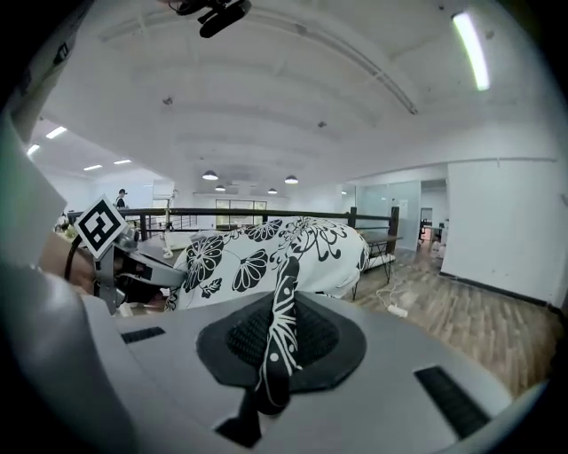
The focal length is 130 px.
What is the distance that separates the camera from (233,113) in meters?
2.846

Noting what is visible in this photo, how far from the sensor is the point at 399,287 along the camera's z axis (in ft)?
5.139

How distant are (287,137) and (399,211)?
192.16 inches

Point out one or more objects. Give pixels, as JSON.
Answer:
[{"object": "cushion", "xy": [266, 253]}]

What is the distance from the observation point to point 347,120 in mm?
2958

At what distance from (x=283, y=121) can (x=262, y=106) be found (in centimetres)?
82.5

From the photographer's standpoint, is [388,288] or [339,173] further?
[339,173]

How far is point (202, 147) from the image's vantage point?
13.874 ft

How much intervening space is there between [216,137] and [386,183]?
6587mm

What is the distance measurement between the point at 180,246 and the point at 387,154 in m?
4.288

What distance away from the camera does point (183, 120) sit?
2660 mm

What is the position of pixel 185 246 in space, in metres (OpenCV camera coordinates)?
(-0.636, 0.133, 0.718)

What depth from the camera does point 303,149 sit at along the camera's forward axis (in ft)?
16.320

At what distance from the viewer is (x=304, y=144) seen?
4.560 m

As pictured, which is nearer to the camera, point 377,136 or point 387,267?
point 387,267

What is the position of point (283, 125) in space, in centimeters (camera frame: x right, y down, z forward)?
(-8.6, -307.0, 352.4)

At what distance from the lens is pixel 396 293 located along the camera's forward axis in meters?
1.434

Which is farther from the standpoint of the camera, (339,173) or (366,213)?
(366,213)
